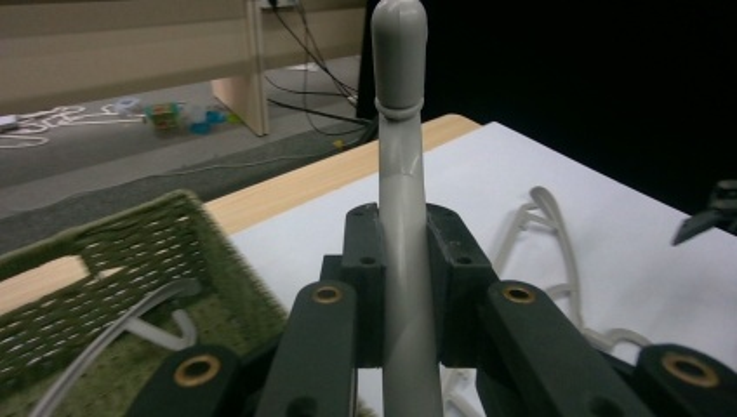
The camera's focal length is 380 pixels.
What's the camera depth reading for the basket at 131,252 (cm)?
31.6cm
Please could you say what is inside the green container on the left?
A grey hanger is inside the green woven basket.
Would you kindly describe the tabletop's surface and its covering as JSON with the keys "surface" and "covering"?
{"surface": "light wooden table", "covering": "white sheet"}
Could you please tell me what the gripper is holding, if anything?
The gripper is holding a grey plastic hanger.
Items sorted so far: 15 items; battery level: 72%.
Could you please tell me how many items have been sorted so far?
So far, 15 items have been sorted.
